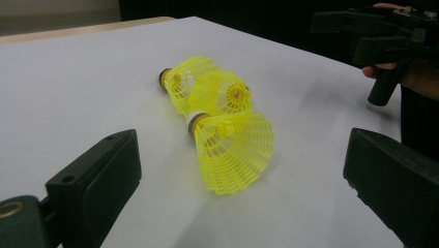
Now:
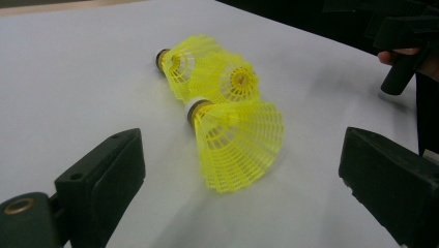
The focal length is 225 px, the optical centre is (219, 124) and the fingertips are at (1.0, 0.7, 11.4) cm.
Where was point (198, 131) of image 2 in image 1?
[198, 140]
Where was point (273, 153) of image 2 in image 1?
[266, 159]
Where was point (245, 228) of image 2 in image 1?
[242, 226]
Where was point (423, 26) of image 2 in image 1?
[394, 44]
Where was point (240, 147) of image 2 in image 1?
[236, 154]
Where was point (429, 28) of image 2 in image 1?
[399, 46]
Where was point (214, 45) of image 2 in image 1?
[212, 65]
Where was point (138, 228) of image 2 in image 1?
[144, 227]
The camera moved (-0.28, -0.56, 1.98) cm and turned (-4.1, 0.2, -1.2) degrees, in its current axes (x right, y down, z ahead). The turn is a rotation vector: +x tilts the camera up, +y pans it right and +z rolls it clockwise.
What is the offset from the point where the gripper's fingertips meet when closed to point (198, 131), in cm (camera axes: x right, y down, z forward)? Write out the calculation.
Same point in image 1: (198, 140)
Lens distortion: small
Without the rotation = (198, 140) rotated by (4.1, -0.2, 1.2) degrees = (197, 123)
Parallax in y = 123 - 131 = -8 px, too small to triangulate
Depth ≈ 15.5 cm
Right of the camera = (x - centre x) × depth / focal length = (198 - 219) × 15.5 / 225 = -1.4 cm
Down from the camera = (y - centre y) × depth / focal length = (131 - 124) × 15.5 / 225 = 0.5 cm
Offset = (right, down, depth) - fingertips = (-1.4, 0.5, 15.5) - (1.0, 0.7, 11.4) = (-2.4, -0.2, 4.1) cm
If I closed now, would that point be between the fingertips? no
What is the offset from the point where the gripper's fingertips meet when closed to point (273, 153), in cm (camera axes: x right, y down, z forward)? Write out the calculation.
Same point in image 1: (266, 159)
Lens distortion: small
Without the rotation = (266, 159) rotated by (4.1, -0.2, 1.2) degrees = (264, 144)
Parallax in x = 264 - 273 = -9 px, too small to triangulate
Depth ≈ 16.3 cm
Right of the camera = (x - centre x) × depth / focal length = (273 - 219) × 16.3 / 225 = 3.9 cm
Down from the camera = (y - centre y) × depth / focal length = (153 - 124) × 16.3 / 225 = 2.1 cm
Offset = (right, down, depth) - fingertips = (3.9, 2.1, 16.3) - (1.0, 0.7, 11.4) = (2.9, 1.4, 4.9) cm
If I closed now, would that point be between the fingertips? no
